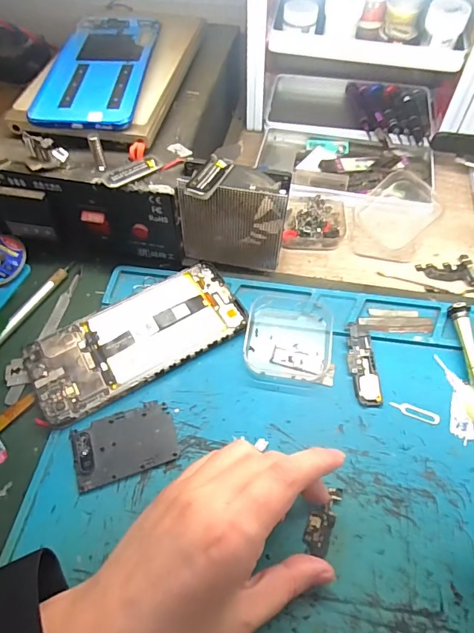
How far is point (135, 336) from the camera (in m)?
0.317
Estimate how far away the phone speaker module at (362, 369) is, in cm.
31.4
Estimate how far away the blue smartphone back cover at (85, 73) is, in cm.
35.0
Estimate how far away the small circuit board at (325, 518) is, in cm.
25.8
